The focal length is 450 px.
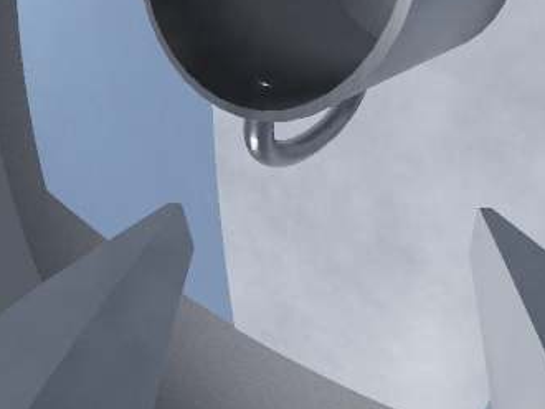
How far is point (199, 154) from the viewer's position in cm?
32.2

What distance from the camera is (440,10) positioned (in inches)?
3.62

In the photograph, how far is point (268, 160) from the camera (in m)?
0.15

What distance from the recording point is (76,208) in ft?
1.76

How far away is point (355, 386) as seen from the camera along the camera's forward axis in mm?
331

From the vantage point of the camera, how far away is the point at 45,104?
1.598 ft

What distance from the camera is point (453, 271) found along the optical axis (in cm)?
22.8

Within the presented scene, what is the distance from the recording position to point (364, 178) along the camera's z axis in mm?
238
